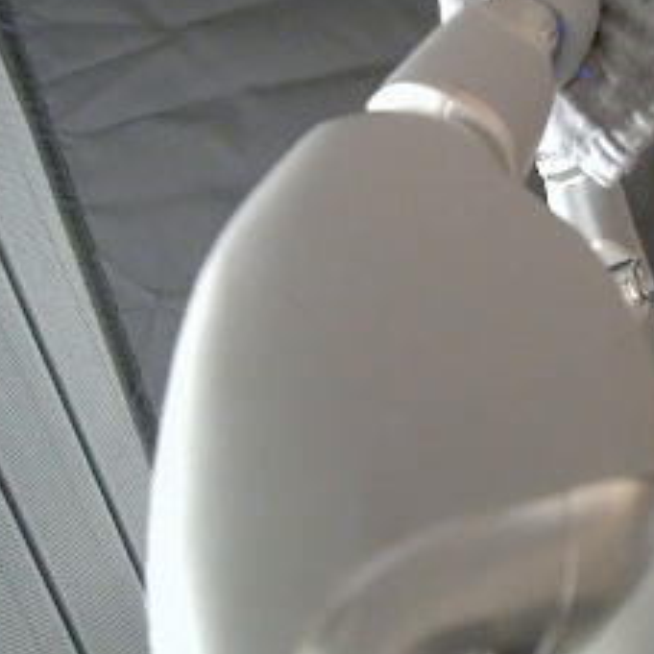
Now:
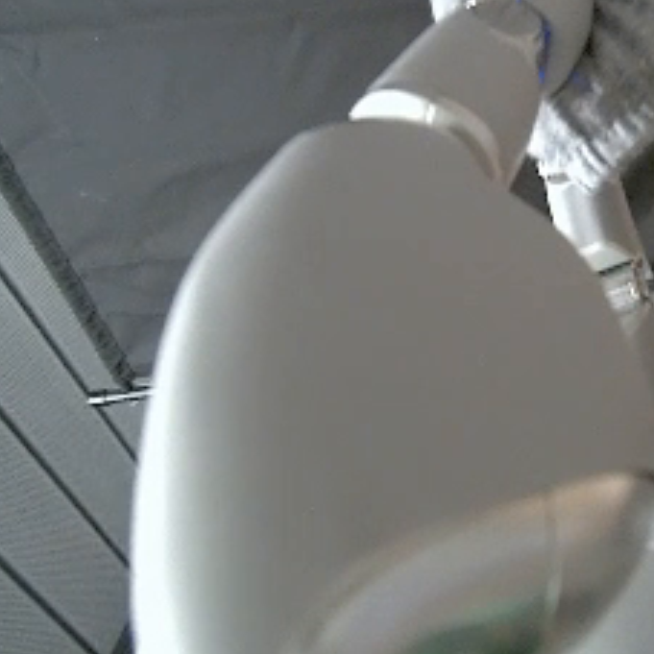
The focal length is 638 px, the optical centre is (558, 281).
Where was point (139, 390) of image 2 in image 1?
hidden
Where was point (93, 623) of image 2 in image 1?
out of view
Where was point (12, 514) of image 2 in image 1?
out of view
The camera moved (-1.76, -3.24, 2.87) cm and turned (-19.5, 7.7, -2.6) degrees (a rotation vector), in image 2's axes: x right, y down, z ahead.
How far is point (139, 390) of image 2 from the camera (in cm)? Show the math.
Match in image 1: hidden, so can't triangulate
Depth by eye ≈ 83.1 cm
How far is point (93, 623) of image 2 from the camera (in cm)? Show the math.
Match in image 1: out of view, so can't triangulate
Depth by eye ≈ 147.9 cm
